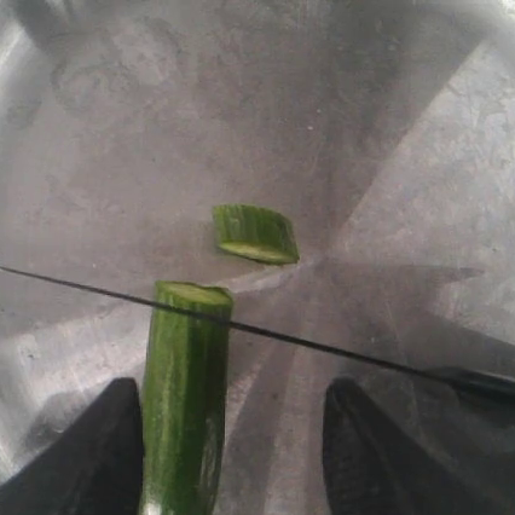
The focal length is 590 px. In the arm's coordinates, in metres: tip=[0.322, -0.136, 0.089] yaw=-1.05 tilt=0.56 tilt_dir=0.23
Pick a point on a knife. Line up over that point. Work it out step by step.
Knife: at (325, 348)
Going straight down, the gripper lands at: (199, 405)
Error right in the picture ≈ 0.044 m
Error up in the picture ≈ 0.017 m
Picture right, in the arm's axes = (cos(yaw), sin(yaw)) = (cos(-1.05), sin(-1.05)) = (0.498, -0.867)
Picture up, in the arm's axes = (-sin(yaw), cos(yaw)) = (0.867, 0.498)
Move = error right × picture right + error up × picture up = 0.044 × (0.498, -0.867) + 0.017 × (0.867, 0.498) = (0.037, -0.030) m
New position = tip + move = (0.322, -0.136) + (0.037, -0.030) = (0.359, -0.166) m
Distance to move = √(0.037² + (-0.030)²) = 0.048 m
Lined up before the move (within 0.02 m)? 0.048 ≥ 0.02, so no
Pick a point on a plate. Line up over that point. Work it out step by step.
Plate: at (470, 181)
Going straight down, the gripper lands at: (199, 405)
Error right in the picture ≈ 0.100 m
Error up in the picture ≈ 0.078 m
Picture right, in the arm's axes = (cos(yaw), sin(yaw)) = (cos(-1.05), sin(-1.05)) = (0.498, -0.867)
Picture up, in the arm's axes = (-sin(yaw), cos(yaw)) = (0.867, 0.498)
Move = error right × picture right + error up × picture up = 0.100 × (0.498, -0.867) + 0.078 × (0.867, 0.498) = (0.117, -0.048) m
New position = tip + move = (0.322, -0.136) + (0.117, -0.048) = (0.439, -0.184) m
Distance to move = √(0.117² + (-0.048)²) = 0.126 m
Lined up before the move (within 0.02 m)? 0.126 ≥ 0.02, so no
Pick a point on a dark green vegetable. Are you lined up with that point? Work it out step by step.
Dark green vegetable: at (183, 423)
Going straight down, the gripper lands at: (199, 405)
Error right in the picture ≈ -0.005 m
Error up in the picture ≈ -0.004 m
Picture right, in the arm's axes = (cos(yaw), sin(yaw)) = (cos(-1.05), sin(-1.05)) = (0.498, -0.867)
Picture up, in the arm's axes = (-sin(yaw), cos(yaw)) = (0.867, 0.498)
Move = error right × picture right + error up × picture up = -0.005 × (0.498, -0.867) + (-0.004) × (0.867, 0.498) = (-0.006, 0.002) m
New position = tip + move = (0.322, -0.136) + (-0.006, 0.002) = (0.316, -0.134) m
Distance to move = √((-0.006)² + 0.002²) = 0.006 m
Lined up (within 0.02 m)? 0.006 < 0.02, so yes
